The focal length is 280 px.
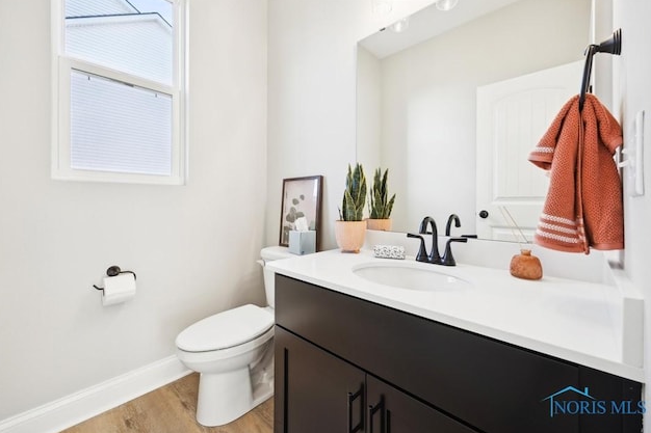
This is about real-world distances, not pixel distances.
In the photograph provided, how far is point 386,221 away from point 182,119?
1383mm

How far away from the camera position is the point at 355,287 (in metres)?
0.84

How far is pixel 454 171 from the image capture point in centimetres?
116

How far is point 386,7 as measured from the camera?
4.55 feet

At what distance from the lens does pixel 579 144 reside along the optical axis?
641 millimetres

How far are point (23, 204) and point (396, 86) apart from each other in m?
1.78

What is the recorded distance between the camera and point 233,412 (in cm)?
141

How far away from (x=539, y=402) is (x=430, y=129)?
1.02m

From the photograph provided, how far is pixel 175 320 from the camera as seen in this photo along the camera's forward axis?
172cm

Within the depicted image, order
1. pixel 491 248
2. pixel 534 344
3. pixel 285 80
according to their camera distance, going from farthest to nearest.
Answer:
pixel 285 80
pixel 491 248
pixel 534 344

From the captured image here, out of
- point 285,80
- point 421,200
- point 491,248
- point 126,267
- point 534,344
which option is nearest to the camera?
point 534,344

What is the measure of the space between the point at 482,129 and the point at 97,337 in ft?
6.77

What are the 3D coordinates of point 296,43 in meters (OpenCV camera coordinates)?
(-0.19, -1.15, 1.86)

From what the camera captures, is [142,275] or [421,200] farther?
[142,275]

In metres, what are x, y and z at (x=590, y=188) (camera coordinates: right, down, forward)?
(0.60, -0.06, 0.63)

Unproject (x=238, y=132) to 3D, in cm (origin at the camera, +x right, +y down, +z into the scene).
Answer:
(-60, -59, 196)

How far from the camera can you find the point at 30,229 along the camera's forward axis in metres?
1.28

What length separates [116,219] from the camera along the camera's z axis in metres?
1.51

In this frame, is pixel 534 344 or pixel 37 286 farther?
pixel 37 286

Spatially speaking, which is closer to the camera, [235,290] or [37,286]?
[37,286]

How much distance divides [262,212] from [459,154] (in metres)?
1.42

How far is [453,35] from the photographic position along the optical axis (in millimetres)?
1175

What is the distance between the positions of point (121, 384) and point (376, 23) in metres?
2.32
